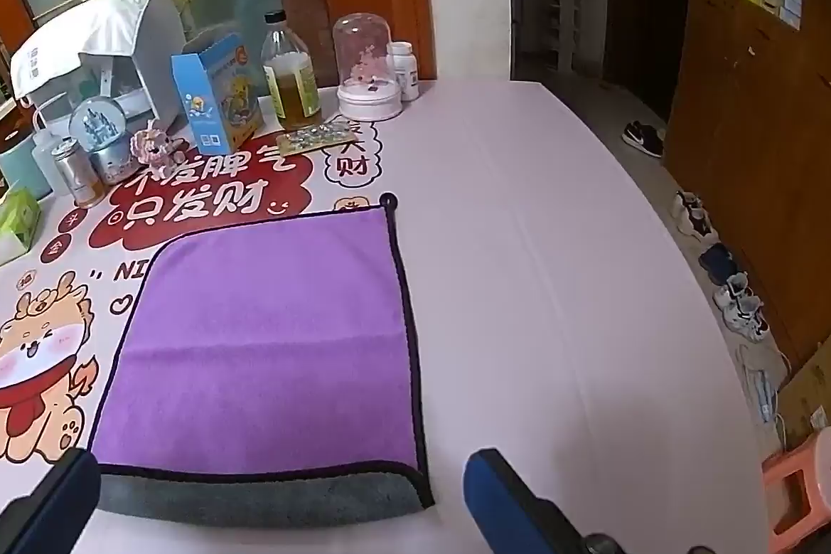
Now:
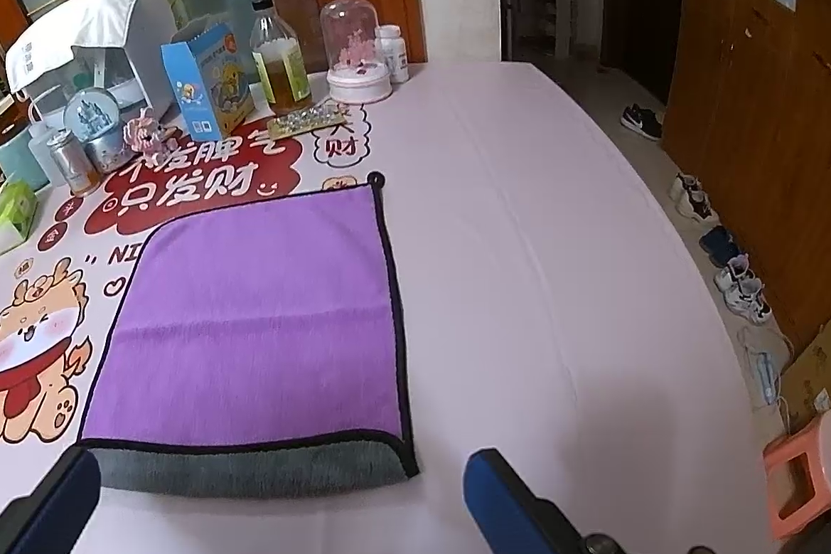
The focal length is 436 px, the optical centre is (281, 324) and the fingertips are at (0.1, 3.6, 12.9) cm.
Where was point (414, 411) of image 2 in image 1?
[429, 440]
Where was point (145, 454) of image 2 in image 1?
[157, 482]
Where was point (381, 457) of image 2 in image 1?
[399, 489]
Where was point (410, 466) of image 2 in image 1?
[426, 497]
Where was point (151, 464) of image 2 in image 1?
[163, 492]
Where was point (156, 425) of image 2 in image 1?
[168, 451]
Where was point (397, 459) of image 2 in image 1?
[413, 491]
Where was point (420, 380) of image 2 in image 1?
[436, 409]
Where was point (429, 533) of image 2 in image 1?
out of view
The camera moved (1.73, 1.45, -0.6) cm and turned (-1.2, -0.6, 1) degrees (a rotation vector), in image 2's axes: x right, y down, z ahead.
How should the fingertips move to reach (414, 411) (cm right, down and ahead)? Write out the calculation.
Match in image 1: (429, 440)
Lens distortion: too large to triangulate
Depth by eye ≈ 32.1 cm
Right of the camera ≈ 10.3 cm
Down from the camera ≈ 6.7 cm
Offset = (right, down, depth) - fingertips = (10.3, 6.7, 32.1) - (0.1, 3.6, 12.9) = (10.2, 3.1, 19.2) cm
Between the fingers? no
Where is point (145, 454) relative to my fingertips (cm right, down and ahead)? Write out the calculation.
Match in image 1: (157, 482)
Lens distortion: small
With the camera's turn undone = (157, 482) rotated by (1.2, 0.6, -1) degrees = (165, 473)
Parallax in x = 165 - 145 = 20 px
Pixels from centre = 165 - 281 = -116 px
Depth = (focal length * move right - pixels from centre * move ahead) / parallax = (436 * 1.73 - (-116) * (-0.6)) / 20 = (754.28 - 69.6) / 20 = 684.68 / 20 = 34.2 cm
Right of the camera ≈ -11.5 cm
Down from the camera ≈ 10.9 cm
Offset = (right, down, depth) - fingertips = (-11.5, 10.9, 34.2) - (0.1, 3.6, 12.9) = (-11.6, 7.3, 21.3) cm
Between the fingers? no
